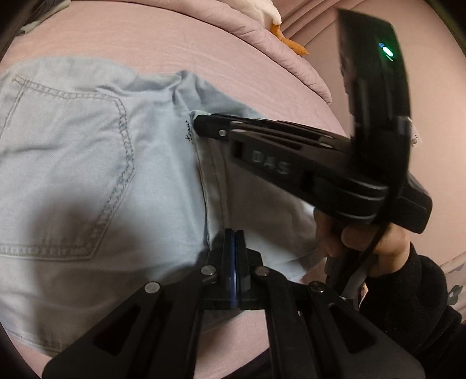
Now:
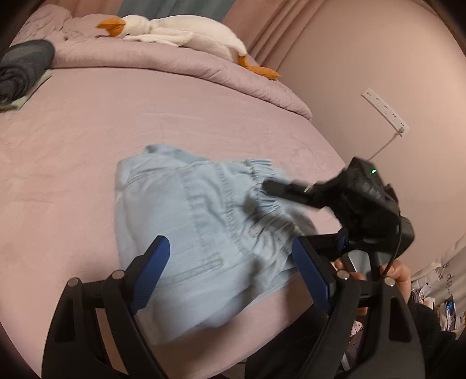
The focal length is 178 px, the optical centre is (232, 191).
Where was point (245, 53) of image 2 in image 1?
[279, 22]
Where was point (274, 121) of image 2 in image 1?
[300, 93]
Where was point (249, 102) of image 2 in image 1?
[278, 68]
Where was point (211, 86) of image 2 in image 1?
[243, 43]
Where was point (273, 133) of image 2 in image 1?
[300, 103]
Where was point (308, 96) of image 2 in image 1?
[327, 82]
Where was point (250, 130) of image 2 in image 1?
[281, 93]
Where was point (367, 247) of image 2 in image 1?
moved
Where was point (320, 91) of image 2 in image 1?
[340, 80]
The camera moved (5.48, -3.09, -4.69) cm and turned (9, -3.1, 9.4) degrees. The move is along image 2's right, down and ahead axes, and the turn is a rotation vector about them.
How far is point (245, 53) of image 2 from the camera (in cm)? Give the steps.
In image 1: (279, 22)
Lens distortion: too large to triangulate
Depth ≈ 60.0 cm
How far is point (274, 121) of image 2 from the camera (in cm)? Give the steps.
In image 1: (300, 93)
Lens distortion: too large to triangulate
Depth ≈ 54.5 cm
